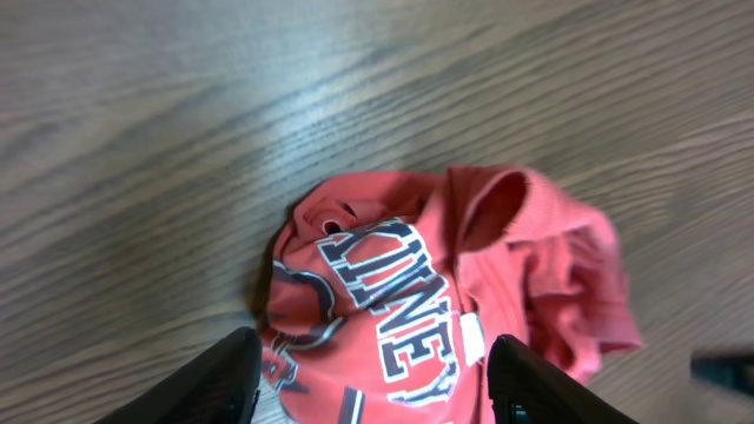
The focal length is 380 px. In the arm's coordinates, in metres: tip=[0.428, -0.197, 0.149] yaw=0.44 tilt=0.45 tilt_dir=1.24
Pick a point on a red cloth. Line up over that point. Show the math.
Red cloth: at (412, 249)
Going straight down, the gripper lands at: (310, 252)
Offset right in the picture ≈ 0.048 m
Offset up in the picture ≈ 0.003 m
Picture right, in the arm's axes = (cos(yaw), sin(yaw)) = (cos(0.44), sin(0.44)) = (0.905, 0.426)
Picture up, in the arm's axes = (-sin(yaw), cos(yaw)) = (-0.426, 0.905)
Move = offset right × picture right + offset up × picture up = 0.048 × (0.905, 0.426) + 0.003 × (-0.426, 0.905) = (0.042, 0.023) m
Goal = tip + move = (0.428, -0.197) + (0.042, 0.023) = (0.470, -0.174) m
Distance to move = √(0.042² + 0.023²) = 0.048 m
Lined up already (within 0.02 m)? 0.048 ≥ 0.02, so no
